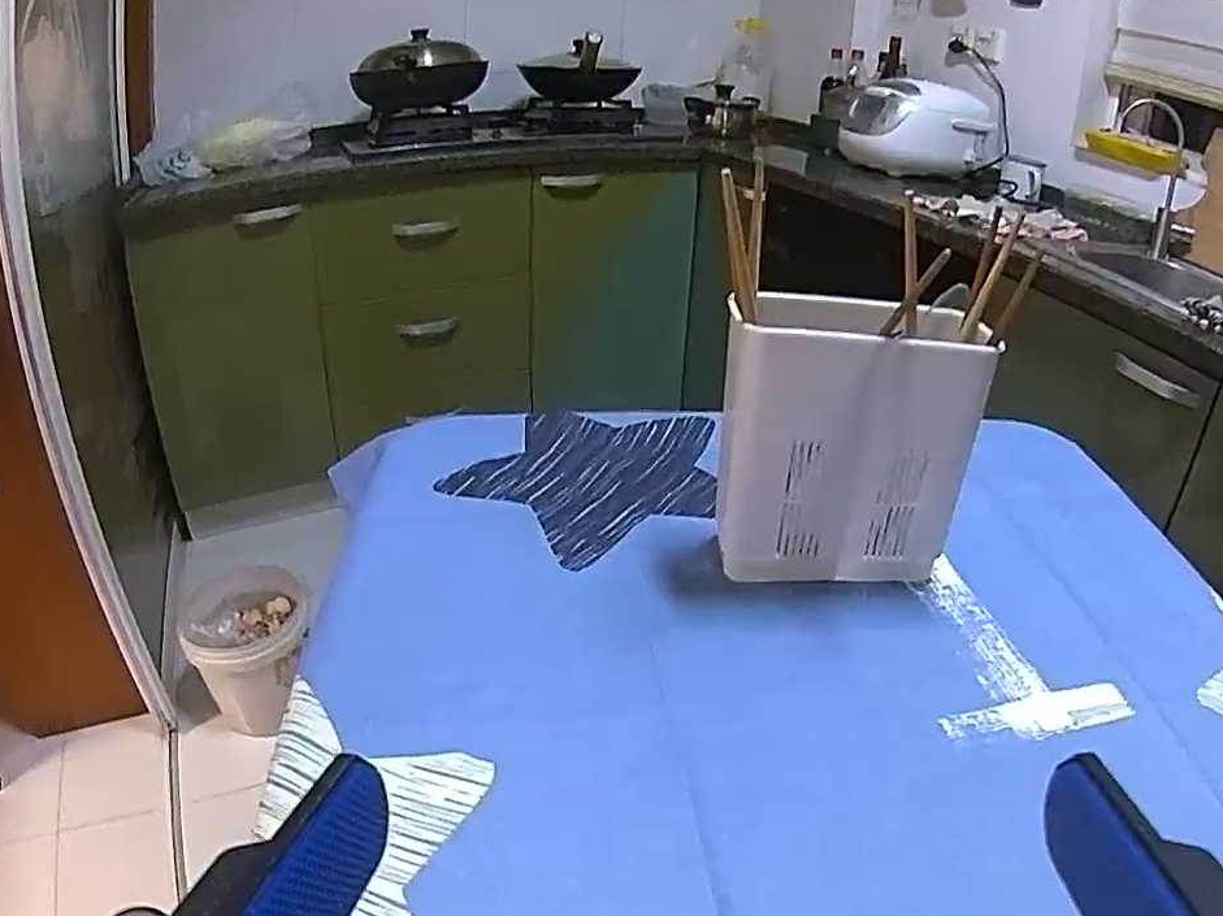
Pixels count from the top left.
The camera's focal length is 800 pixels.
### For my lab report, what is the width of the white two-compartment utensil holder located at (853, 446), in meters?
0.141 meters or so.

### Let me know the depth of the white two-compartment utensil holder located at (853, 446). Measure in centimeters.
42.5 centimeters.

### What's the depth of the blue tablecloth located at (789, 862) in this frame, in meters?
0.317 meters or so.

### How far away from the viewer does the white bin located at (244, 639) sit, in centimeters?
Estimated at 114.8 centimeters.

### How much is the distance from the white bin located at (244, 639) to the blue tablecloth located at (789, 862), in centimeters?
115.8 centimeters or so.

